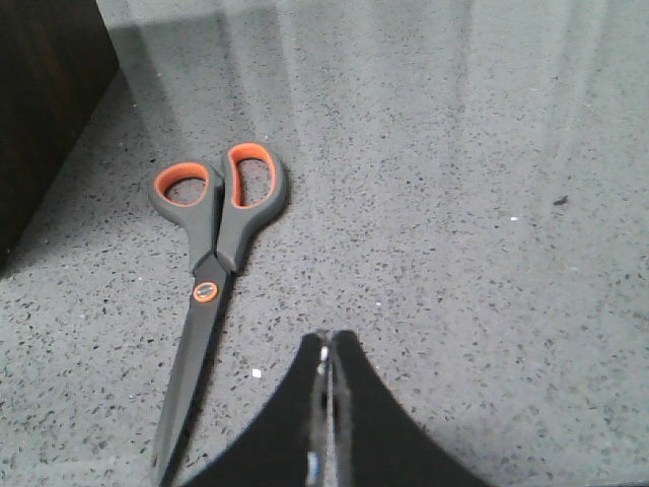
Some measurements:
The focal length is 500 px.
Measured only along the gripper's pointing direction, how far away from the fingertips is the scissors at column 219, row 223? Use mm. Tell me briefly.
Still 152 millimetres.

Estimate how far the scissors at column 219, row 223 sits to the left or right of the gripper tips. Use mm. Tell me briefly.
I'd say 56 millimetres to the left.

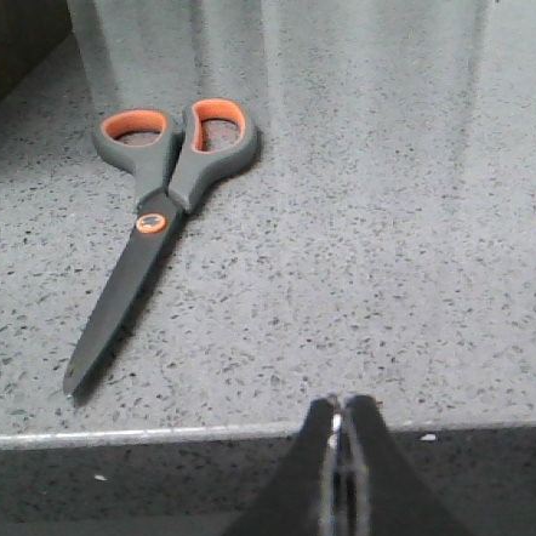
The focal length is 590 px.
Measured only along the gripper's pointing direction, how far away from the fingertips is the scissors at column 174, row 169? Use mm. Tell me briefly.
Still 171 millimetres.

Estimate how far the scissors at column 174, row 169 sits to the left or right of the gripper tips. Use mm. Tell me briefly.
I'd say 74 millimetres to the left.

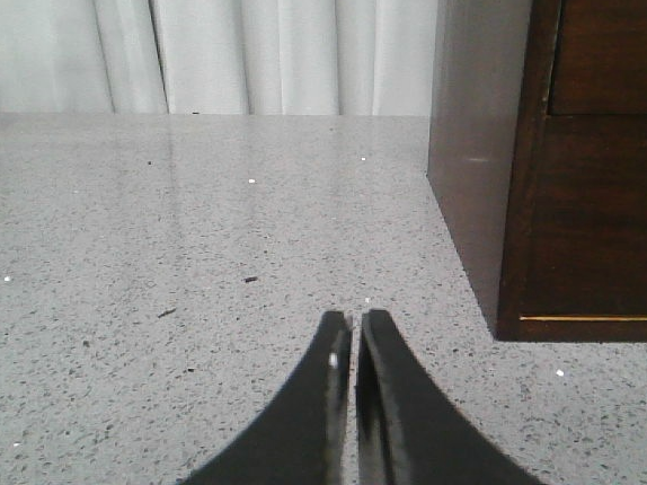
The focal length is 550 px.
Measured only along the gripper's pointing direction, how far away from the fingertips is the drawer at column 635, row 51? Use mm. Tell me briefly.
Still 138 millimetres.

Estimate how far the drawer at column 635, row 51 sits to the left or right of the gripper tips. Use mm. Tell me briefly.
I'd say 117 millimetres to the right.

